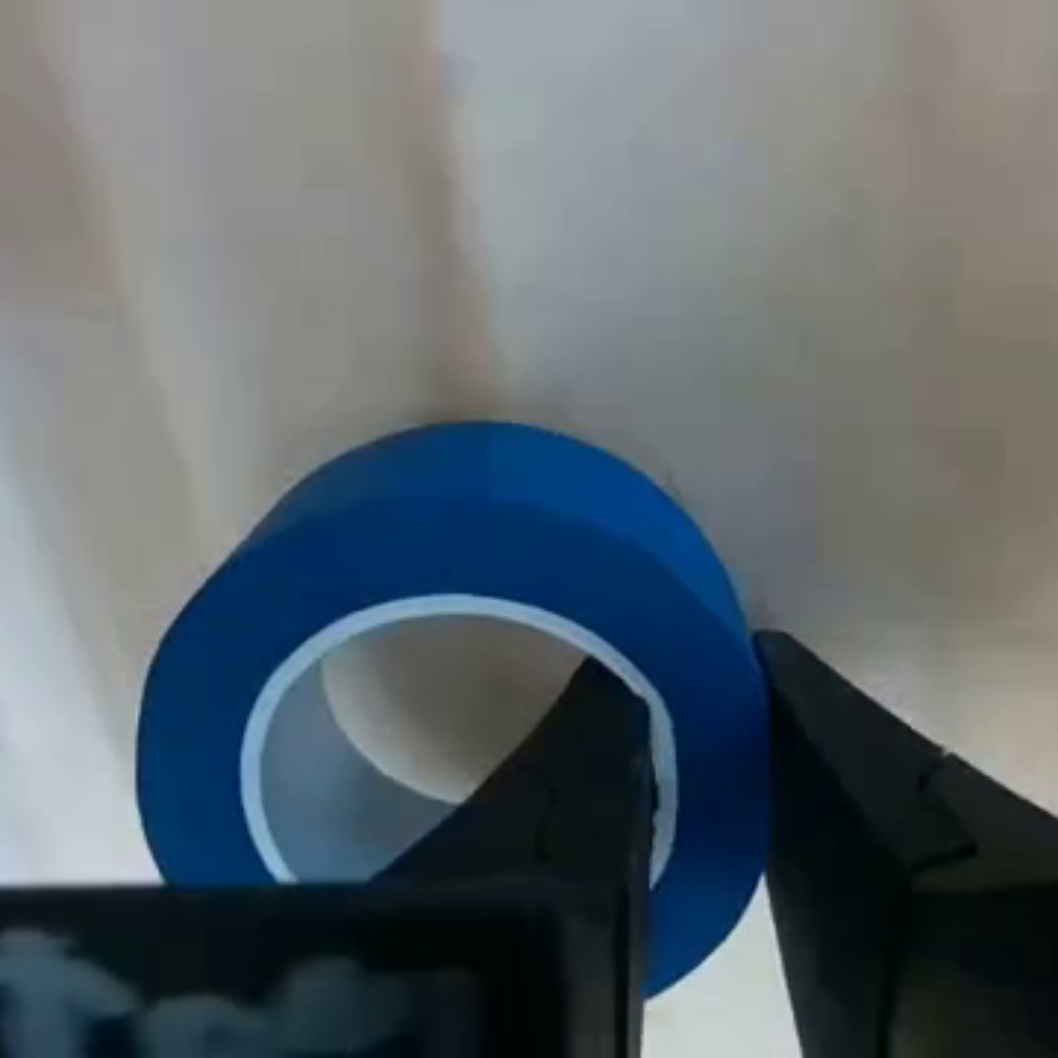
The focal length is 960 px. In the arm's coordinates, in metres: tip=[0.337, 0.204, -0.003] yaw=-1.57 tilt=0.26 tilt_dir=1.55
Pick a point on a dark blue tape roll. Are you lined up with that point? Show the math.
Dark blue tape roll: pixel (459, 601)
Where the gripper would land: (717, 691)
Gap right in the image ≈ -0.020 m
Gap up in the image ≈ 0.020 m
Image right, in the arm's axes = (cos(yaw), sin(yaw)) = (cos(-1.57), sin(-1.57)) = (0.001, -1.000)
Image up, in the arm's axes = (-sin(yaw), cos(yaw)) = (1.000, 0.001)
Move = gap right × image right + gap up × image up = -0.020 × (0.001, -1.000) + 0.020 × (1.000, 0.001) = (0.020, 0.020) m
Goal = tip + move = (0.337, 0.204) + (0.020, 0.020) = (0.357, 0.224) m
Length of the move = √(0.020² + 0.020²) = 0.028 m
Lined up (within 0.02 m)? 0.028 ≥ 0.02, so no
